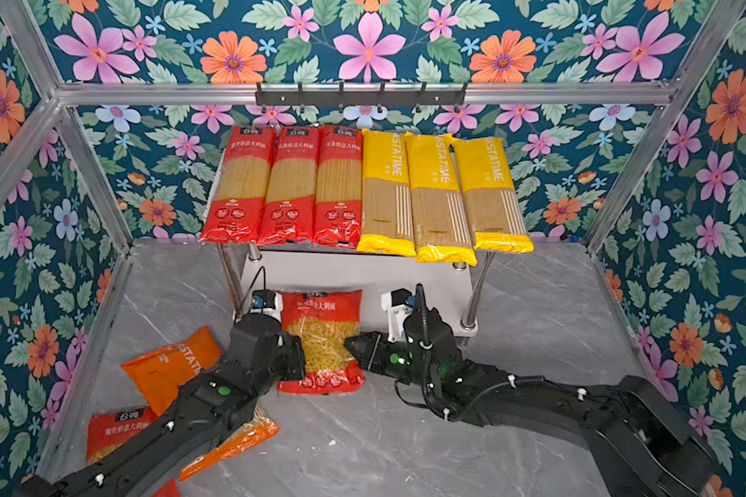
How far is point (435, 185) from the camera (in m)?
0.798
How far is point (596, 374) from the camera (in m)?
1.003
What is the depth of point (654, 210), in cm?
105.0
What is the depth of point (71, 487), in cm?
44.9
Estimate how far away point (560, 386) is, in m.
0.565
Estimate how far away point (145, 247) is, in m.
1.239
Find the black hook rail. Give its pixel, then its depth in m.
(301, 98), 0.935 m
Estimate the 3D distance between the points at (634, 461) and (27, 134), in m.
1.011
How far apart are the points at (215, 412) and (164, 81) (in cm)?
67.4
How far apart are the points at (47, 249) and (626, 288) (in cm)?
126.3
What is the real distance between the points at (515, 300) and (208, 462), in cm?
73.6
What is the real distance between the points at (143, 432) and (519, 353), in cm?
80.3
